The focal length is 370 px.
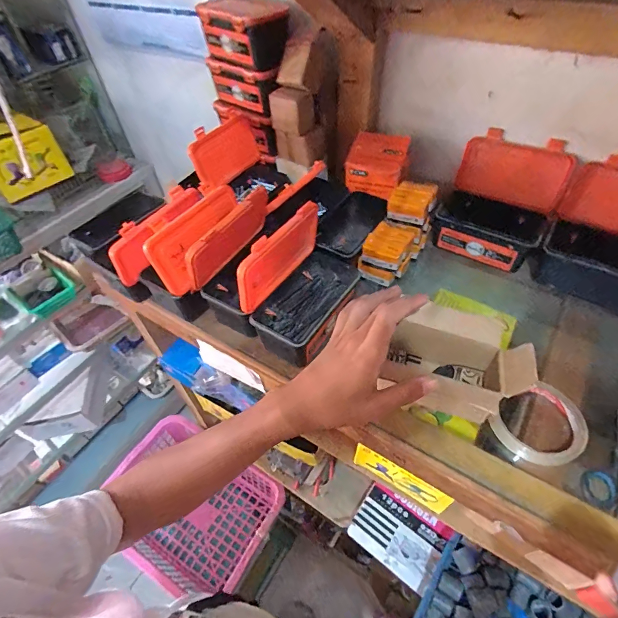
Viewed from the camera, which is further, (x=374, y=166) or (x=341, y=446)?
(x=341, y=446)

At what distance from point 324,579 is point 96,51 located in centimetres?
206.3

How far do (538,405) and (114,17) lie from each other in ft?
3.282

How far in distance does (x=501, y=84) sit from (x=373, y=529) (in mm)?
799

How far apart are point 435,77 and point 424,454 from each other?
501 millimetres

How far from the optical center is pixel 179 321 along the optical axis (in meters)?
0.524

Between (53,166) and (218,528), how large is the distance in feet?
3.252

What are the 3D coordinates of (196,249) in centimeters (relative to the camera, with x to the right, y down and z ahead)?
(-12.4, -6.5, 40.6)

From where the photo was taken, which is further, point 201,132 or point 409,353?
point 201,132

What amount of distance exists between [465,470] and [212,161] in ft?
1.825

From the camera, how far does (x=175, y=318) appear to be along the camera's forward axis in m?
0.526

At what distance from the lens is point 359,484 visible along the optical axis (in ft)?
2.741

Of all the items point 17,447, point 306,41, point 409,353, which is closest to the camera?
point 409,353

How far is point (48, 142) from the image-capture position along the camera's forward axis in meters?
0.830

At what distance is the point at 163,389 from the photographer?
1581 mm

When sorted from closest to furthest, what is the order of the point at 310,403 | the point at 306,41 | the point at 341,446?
the point at 310,403 < the point at 306,41 < the point at 341,446

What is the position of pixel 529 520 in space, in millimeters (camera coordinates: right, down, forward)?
(207, 199, 344)

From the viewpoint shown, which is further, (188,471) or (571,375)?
(571,375)

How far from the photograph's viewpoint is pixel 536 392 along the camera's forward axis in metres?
0.419

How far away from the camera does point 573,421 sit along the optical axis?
394mm

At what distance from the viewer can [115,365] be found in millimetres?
1504

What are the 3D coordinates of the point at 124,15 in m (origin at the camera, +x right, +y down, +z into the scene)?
(-0.359, -0.569, 0.723)

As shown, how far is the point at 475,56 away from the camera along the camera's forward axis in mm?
475
